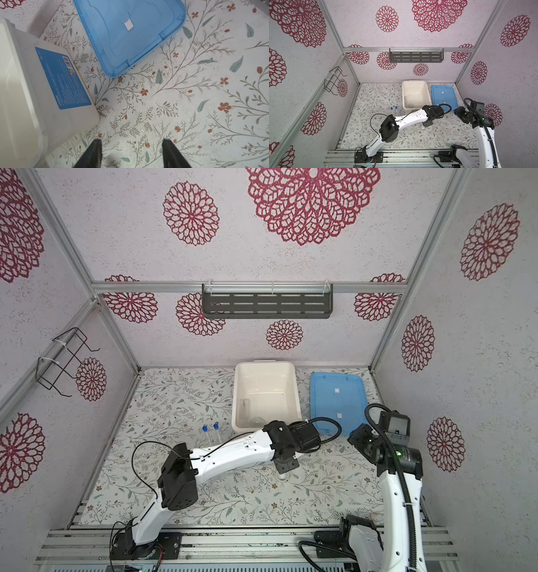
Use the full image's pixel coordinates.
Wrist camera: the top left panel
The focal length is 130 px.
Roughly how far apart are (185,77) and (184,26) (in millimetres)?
106

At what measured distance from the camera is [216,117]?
24.7cm

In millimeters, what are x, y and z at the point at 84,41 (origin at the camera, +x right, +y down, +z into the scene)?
(-163, -131, 401)

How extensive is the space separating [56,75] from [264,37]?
1.437 ft

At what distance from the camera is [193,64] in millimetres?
265

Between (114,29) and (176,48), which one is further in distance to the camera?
(114,29)

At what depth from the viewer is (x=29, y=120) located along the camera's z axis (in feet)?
1.254

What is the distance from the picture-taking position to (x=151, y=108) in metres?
0.303

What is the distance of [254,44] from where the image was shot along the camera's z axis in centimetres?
22.2

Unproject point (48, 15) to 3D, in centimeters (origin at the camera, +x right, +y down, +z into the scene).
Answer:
(-35.4, -26.5, 49.1)

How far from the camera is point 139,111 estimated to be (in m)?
0.315

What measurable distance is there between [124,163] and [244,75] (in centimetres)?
31.9

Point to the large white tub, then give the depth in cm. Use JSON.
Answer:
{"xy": [12, 83], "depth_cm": 38.4}

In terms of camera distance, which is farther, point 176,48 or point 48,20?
point 48,20

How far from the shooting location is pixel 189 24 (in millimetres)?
268

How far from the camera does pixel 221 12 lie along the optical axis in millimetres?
242

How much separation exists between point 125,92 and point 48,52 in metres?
0.242

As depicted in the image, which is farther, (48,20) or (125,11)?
(48,20)
